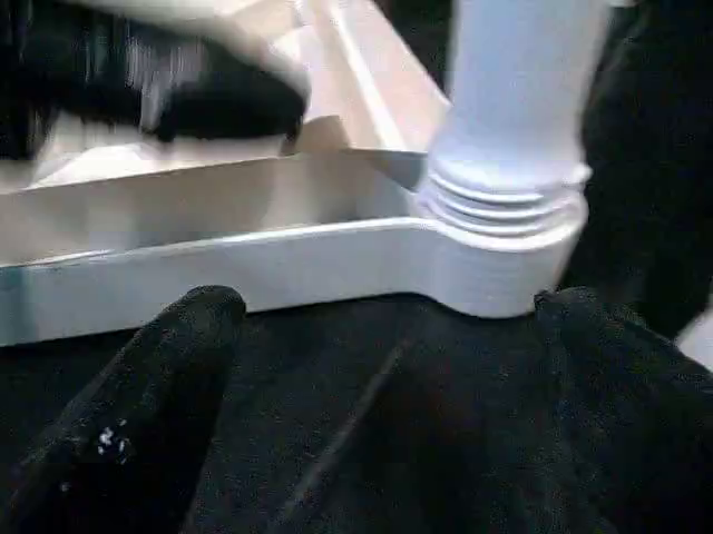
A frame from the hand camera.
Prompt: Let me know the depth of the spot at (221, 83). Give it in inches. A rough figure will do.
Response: 5 in

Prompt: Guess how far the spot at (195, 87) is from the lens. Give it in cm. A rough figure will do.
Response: 12 cm

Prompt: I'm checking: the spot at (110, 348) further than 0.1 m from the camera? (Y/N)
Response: Y

